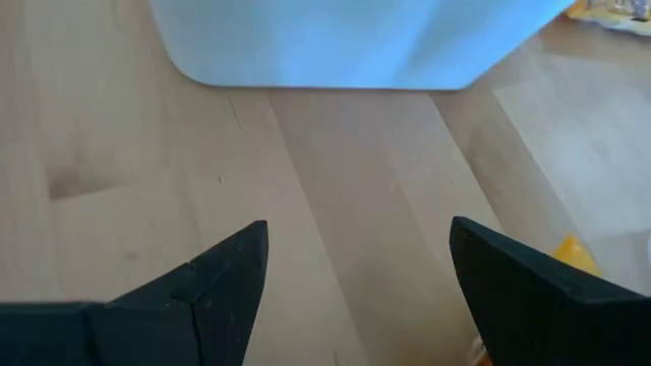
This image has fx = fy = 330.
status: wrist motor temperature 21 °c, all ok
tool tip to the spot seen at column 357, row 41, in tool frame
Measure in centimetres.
0.3 centimetres right, 6.3 centimetres up, 5.8 centimetres forward
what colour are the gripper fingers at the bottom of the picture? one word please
black
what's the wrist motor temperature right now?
the wrist motor is at 21 °c.
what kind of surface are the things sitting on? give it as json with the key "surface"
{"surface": "light wood"}
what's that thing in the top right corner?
part of a shiny, yellowish wrapper or packet
